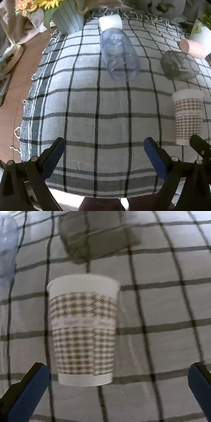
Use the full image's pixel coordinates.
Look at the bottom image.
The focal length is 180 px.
What gripper opening do I need for the paper cup at column 85, row 329?
[A] 0.030 metres [B] 0.062 metres [C] 0.014 metres
-> [B] 0.062 metres
Nearer to camera: the checked cloth at column 202, row 317, or the paper cup at column 85, row 329?
[A] the checked cloth [B] the paper cup
-> [B] the paper cup
Along its longest axis, how long is the paper cup at column 85, row 329?
[A] 0.281 metres [B] 0.165 metres [C] 0.097 metres
-> [C] 0.097 metres
